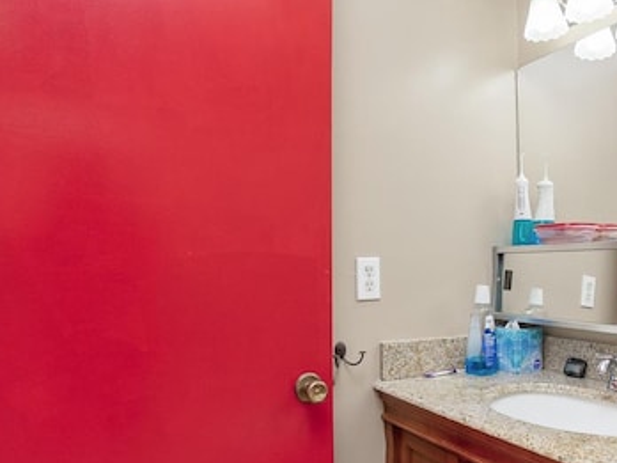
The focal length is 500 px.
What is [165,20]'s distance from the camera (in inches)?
46.4

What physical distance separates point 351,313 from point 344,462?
1.37 ft

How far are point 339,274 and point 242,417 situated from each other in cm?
46

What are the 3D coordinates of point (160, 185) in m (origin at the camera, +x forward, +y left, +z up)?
(1.15, 0.29, 0.09)

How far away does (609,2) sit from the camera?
4.38 feet

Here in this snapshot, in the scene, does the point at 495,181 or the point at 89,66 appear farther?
the point at 495,181

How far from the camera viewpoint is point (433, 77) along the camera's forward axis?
158 cm

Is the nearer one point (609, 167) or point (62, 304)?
point (62, 304)

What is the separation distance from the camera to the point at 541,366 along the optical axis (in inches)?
58.9

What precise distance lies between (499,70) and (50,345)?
59.3 inches

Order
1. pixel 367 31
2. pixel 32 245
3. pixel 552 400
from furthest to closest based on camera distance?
pixel 367 31 > pixel 552 400 > pixel 32 245

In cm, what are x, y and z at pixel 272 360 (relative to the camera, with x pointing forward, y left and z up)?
(119, 8, -30)

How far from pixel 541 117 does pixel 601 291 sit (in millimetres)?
634

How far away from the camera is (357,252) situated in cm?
144

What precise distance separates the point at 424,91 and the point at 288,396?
989 millimetres

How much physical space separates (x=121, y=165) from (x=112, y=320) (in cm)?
31

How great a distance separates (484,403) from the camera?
1.17 m

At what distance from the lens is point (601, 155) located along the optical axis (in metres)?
1.40

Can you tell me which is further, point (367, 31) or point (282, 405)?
point (367, 31)

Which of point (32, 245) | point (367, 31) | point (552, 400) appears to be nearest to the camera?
point (32, 245)

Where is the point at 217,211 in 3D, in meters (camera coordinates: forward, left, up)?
(1.18, 0.19, 0.04)

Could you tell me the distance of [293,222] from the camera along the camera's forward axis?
1237 millimetres

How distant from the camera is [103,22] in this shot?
1.14 m
